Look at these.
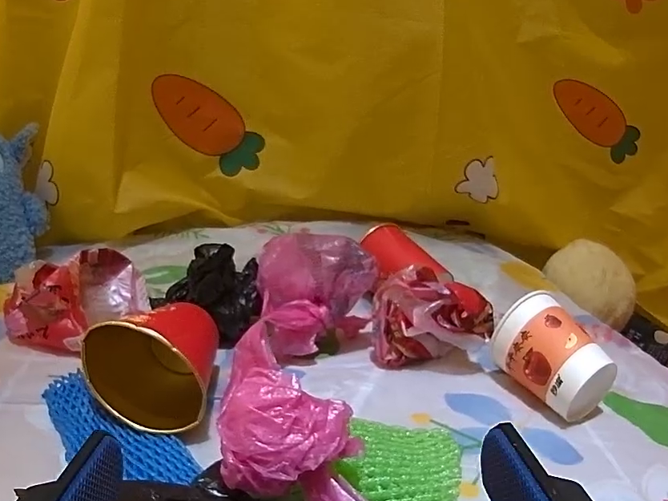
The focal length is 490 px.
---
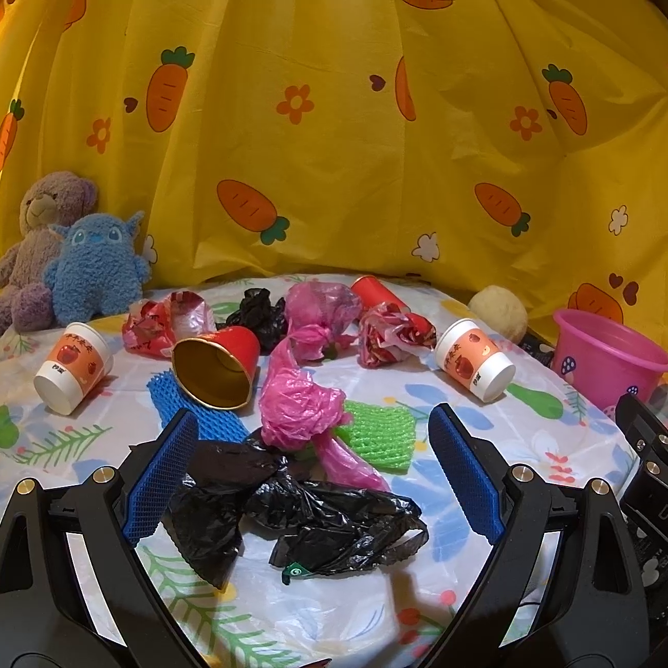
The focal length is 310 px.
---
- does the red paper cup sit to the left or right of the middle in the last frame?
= left
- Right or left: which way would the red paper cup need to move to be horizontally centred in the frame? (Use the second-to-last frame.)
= right
